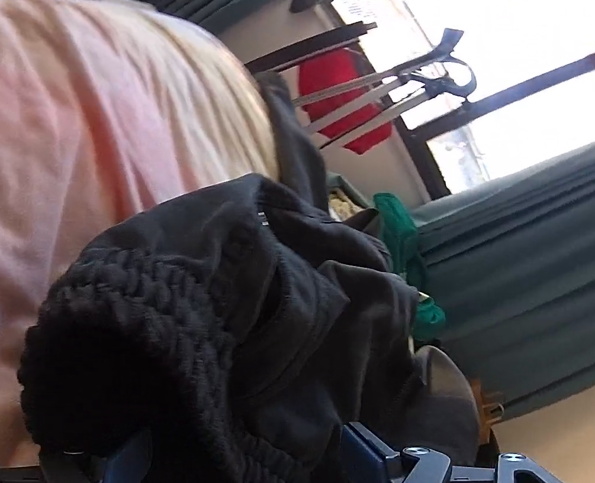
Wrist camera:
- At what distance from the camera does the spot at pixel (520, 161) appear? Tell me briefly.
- Roughly 1.84 m from the viewpoint.
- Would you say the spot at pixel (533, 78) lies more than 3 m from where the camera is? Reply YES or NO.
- NO
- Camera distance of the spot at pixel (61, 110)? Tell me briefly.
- Around 0.21 m.
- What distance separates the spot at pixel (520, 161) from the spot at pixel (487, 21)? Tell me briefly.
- It's about 0.66 m.
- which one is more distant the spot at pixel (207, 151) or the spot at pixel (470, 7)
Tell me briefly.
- The spot at pixel (470, 7) is more distant.
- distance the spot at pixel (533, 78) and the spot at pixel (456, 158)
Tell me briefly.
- Around 0.56 m, point to point.
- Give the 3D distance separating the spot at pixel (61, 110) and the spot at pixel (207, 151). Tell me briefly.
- Somewhere around 0.20 m.
